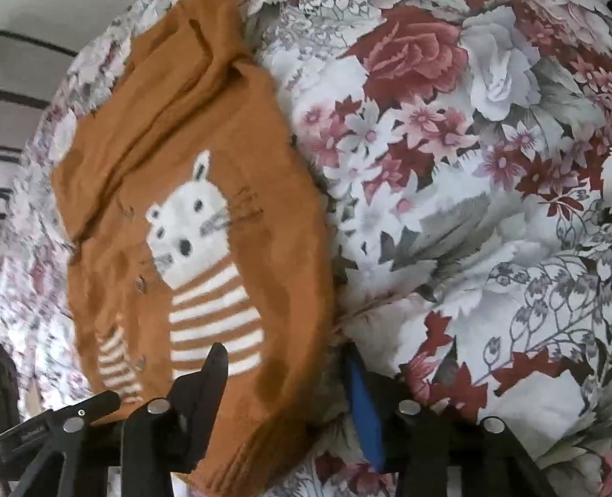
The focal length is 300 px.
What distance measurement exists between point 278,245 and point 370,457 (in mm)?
95

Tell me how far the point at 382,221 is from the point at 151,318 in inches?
6.37

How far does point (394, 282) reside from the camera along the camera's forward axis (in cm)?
11.3

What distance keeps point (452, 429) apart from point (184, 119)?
238 mm

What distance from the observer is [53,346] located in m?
0.295

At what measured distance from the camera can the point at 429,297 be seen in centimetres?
10.3

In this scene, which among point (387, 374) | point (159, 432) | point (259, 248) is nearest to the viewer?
point (159, 432)

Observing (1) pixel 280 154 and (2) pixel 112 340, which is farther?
(2) pixel 112 340

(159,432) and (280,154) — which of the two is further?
(280,154)

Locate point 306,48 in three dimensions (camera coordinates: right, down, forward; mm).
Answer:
(3, -120, 147)

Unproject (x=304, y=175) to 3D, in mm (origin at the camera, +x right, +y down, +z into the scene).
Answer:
(-1, -33, 130)

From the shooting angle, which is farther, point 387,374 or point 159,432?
point 387,374

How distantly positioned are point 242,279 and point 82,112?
1.224 ft

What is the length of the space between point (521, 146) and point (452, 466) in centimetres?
11.4

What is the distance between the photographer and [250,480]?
83 mm

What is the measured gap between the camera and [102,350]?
0.744ft

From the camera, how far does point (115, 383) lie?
20.6cm

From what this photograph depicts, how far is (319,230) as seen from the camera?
12.2 centimetres

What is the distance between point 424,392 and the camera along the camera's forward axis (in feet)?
0.272

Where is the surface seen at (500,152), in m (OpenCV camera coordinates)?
(0.075, -0.038, 0.092)

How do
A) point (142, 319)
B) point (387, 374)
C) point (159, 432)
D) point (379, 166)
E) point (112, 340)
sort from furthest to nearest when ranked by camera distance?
point (112, 340)
point (142, 319)
point (379, 166)
point (387, 374)
point (159, 432)

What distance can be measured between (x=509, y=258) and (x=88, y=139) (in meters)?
0.391

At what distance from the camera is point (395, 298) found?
11.3cm
